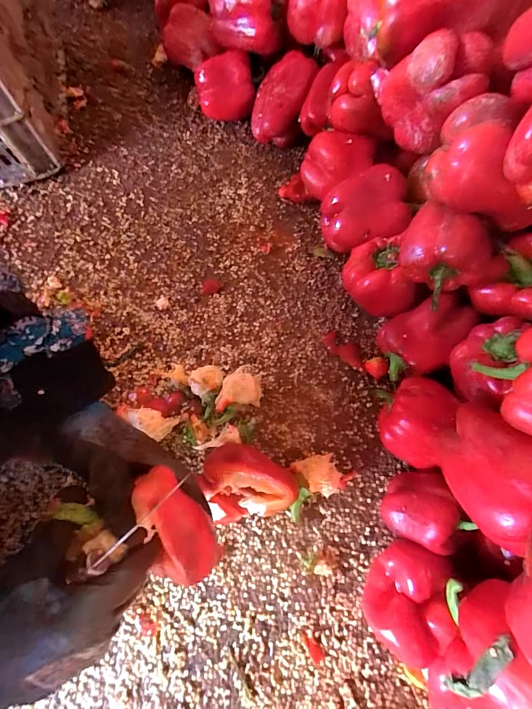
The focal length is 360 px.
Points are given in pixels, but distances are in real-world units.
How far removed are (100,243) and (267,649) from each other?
0.554 meters

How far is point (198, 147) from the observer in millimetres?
580

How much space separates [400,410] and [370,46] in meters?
0.459

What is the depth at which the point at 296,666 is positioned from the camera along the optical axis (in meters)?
0.365

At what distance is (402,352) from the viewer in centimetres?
39.5

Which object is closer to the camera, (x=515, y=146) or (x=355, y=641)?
(x=515, y=146)

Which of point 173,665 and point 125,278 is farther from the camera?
point 125,278

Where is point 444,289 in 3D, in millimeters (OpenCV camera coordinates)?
(197, -71, 392)

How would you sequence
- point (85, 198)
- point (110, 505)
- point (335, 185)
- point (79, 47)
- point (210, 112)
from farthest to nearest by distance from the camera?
1. point (79, 47)
2. point (210, 112)
3. point (85, 198)
4. point (335, 185)
5. point (110, 505)

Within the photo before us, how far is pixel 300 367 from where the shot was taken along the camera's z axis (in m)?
0.457

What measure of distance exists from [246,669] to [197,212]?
569mm

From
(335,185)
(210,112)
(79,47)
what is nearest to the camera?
(335,185)

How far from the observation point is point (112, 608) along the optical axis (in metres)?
0.240

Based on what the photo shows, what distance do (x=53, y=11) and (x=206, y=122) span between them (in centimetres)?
47.6

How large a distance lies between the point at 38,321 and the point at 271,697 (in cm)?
42.3

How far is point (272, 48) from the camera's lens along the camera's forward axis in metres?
0.558

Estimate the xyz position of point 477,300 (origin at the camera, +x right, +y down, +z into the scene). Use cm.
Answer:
(22.4, -5.7, 37.6)

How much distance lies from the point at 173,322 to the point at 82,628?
1.096 feet

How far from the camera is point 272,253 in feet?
1.688

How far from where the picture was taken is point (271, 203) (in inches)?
21.34

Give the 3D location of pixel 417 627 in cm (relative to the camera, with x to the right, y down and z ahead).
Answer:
(13.5, 24.3, 31.7)

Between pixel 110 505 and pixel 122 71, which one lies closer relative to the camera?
pixel 110 505

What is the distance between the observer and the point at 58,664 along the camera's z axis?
0.224 metres
